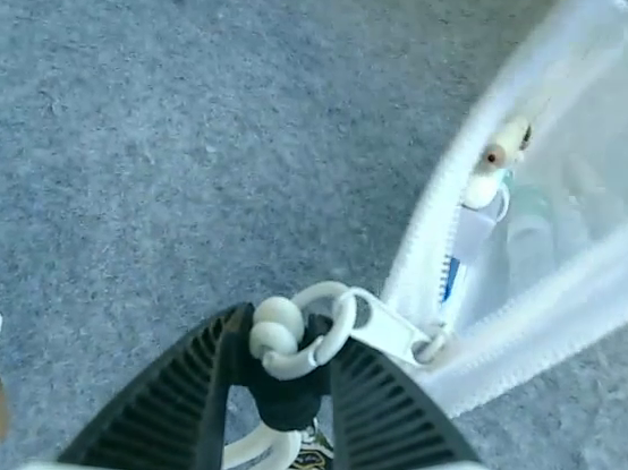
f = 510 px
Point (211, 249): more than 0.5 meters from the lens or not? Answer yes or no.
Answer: No
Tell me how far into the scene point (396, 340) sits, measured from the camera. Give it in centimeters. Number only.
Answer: 13.0
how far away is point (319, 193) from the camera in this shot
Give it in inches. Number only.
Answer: 11.1
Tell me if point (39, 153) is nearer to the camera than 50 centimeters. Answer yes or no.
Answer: Yes
